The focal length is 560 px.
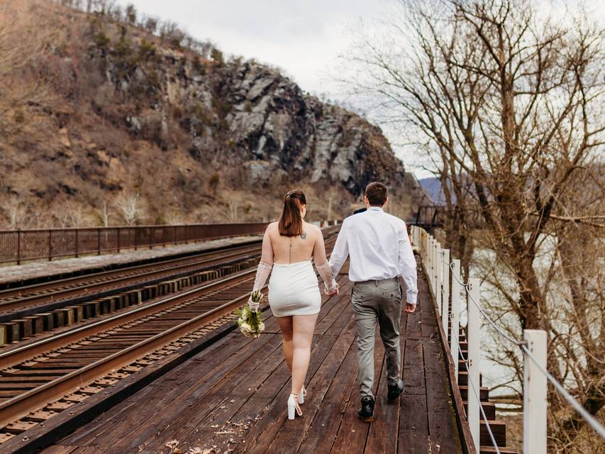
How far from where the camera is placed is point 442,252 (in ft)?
33.0

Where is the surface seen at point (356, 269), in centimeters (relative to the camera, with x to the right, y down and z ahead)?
(49, 38, 505)

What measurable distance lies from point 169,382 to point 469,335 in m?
3.40

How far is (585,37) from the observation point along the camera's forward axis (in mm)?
16693

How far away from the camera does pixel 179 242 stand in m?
32.7

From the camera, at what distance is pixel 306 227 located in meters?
4.98

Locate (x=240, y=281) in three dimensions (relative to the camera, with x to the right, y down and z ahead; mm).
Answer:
(-2068, 1797, 18364)

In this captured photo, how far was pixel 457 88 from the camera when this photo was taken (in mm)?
23102

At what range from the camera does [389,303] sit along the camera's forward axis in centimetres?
504

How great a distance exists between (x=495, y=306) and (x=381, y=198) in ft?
58.9

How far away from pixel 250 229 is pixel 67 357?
39.6 metres

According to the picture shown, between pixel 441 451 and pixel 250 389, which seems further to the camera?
pixel 250 389

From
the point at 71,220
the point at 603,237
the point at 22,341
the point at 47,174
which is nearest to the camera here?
the point at 22,341

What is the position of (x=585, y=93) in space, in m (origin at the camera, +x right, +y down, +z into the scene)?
(8.42, -3.96, 16.74)

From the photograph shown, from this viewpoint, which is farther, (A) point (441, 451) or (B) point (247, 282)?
(B) point (247, 282)

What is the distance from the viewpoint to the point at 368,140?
91.8 ft

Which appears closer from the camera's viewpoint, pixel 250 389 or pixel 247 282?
pixel 250 389

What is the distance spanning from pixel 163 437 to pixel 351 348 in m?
3.81

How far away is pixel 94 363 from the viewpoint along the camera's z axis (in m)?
7.57

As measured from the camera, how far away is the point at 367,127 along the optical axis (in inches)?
1119

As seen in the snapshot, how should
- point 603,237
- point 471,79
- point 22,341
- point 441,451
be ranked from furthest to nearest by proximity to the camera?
point 471,79 > point 603,237 > point 22,341 > point 441,451

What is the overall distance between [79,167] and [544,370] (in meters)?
77.3

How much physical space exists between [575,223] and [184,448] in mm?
15161
